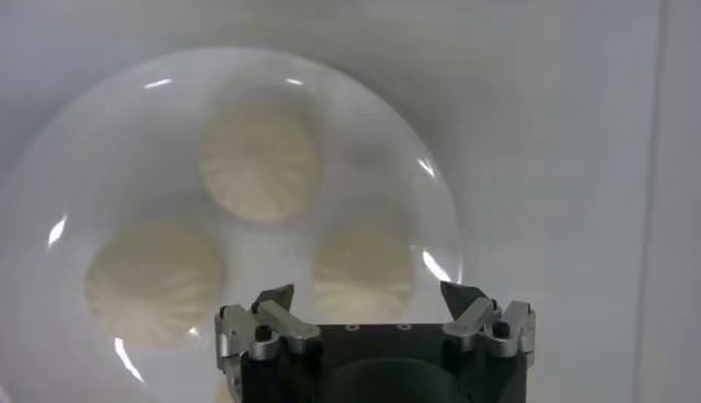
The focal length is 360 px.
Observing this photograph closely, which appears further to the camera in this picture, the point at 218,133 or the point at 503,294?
the point at 503,294

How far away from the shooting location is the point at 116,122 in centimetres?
23.2

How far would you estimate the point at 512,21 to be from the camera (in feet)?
0.981

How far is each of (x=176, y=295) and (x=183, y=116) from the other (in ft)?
0.406

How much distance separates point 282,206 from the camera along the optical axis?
10.44 inches

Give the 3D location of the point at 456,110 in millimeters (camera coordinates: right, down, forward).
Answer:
(84, -80, 293)

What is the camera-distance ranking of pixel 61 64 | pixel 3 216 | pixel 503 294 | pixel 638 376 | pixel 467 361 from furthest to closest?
pixel 638 376 → pixel 503 294 → pixel 61 64 → pixel 3 216 → pixel 467 361

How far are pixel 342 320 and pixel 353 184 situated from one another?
0.104 meters

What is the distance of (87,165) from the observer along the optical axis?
0.231 m

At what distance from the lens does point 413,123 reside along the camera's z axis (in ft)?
0.943

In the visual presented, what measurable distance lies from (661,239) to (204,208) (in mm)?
392

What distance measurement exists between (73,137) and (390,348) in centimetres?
23.0

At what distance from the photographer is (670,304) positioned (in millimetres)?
317

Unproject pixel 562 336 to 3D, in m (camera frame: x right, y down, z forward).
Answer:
(0.188, 0.115, 0.321)

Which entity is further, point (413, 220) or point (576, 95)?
point (576, 95)

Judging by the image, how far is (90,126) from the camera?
22.7 cm

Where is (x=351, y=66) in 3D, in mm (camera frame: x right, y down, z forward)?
(-2, -109, 276)

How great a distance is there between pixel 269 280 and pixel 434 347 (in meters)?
0.150

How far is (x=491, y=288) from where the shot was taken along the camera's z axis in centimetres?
30.5

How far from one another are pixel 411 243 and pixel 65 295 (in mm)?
241

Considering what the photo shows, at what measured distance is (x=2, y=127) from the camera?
0.235 metres

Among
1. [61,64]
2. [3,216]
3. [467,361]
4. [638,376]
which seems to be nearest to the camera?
[467,361]

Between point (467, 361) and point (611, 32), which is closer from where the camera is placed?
point (467, 361)
